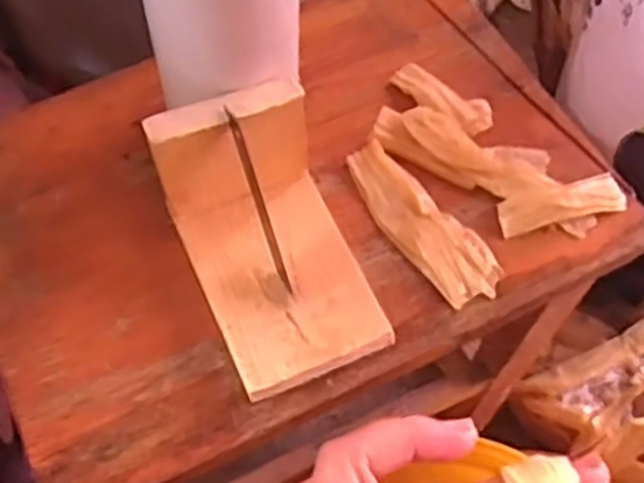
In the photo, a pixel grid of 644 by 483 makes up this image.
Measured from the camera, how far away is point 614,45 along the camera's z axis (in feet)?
2.002

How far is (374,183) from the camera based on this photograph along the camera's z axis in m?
0.455

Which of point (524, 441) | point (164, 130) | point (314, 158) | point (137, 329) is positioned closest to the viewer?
point (164, 130)

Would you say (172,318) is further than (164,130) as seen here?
Yes

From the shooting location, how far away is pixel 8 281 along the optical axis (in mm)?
424

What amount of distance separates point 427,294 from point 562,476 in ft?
0.612

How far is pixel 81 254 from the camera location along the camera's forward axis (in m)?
0.439

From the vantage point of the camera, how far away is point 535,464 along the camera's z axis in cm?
25.1

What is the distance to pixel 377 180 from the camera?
1.493 ft

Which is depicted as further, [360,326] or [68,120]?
[68,120]

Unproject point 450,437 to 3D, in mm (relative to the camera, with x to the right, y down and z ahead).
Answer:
(43, 65, 280)

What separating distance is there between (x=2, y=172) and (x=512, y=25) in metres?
0.774

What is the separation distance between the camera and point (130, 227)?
0.448 m

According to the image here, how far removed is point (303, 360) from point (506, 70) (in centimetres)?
22.3

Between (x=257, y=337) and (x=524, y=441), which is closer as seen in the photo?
(x=257, y=337)

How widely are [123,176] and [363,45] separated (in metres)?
0.169

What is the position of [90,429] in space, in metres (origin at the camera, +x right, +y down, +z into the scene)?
(-0.110, 0.090, 0.390)

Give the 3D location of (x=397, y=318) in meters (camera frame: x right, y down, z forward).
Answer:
(0.038, 0.038, 0.418)

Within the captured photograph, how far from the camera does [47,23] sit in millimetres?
709

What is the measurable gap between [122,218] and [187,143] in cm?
8.8

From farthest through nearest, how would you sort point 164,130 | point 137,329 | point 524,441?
point 524,441, point 137,329, point 164,130

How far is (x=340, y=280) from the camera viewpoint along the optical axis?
419mm

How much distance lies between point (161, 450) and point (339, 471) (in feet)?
0.474
